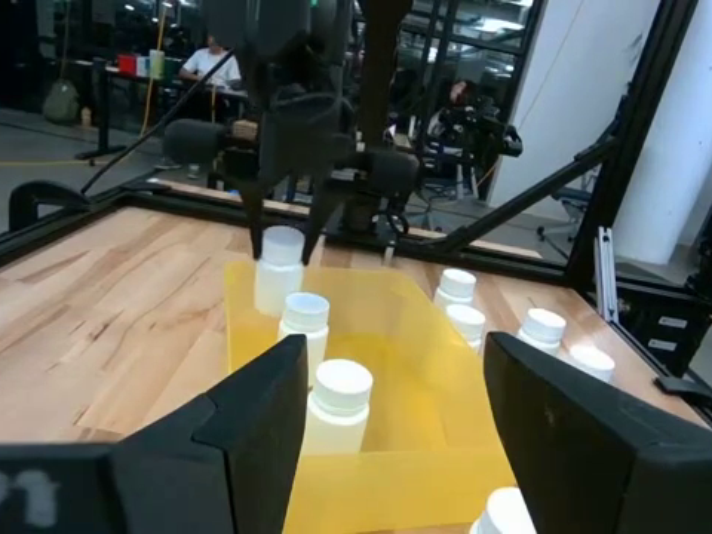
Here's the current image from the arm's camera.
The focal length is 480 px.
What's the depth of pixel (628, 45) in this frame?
approximately 3.668 m
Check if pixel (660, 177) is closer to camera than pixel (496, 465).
no
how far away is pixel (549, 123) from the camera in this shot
approximately 3.847 m
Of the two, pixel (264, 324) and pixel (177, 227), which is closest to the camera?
pixel (264, 324)
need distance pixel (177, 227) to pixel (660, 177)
approximately 3.841 m
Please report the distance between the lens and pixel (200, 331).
approximately 0.445 m
